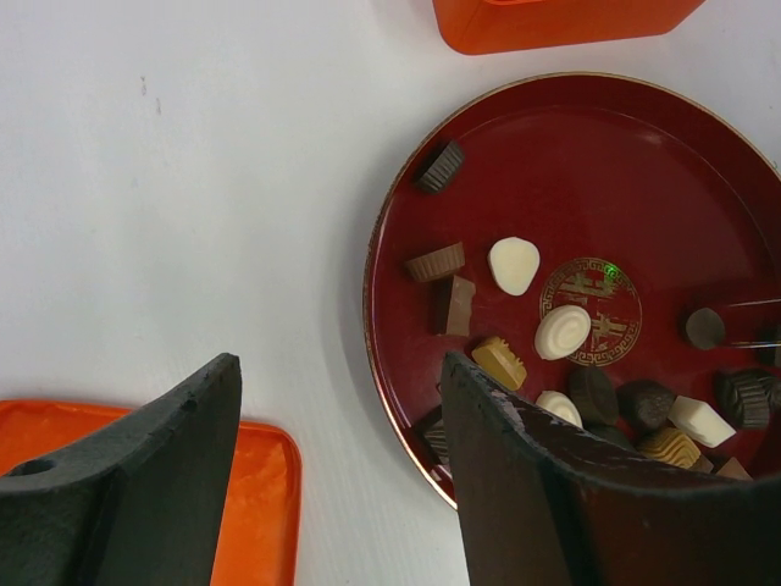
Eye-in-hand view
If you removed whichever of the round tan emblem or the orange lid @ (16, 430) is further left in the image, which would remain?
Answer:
the round tan emblem
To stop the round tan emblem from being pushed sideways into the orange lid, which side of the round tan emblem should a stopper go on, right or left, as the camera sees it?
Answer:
left
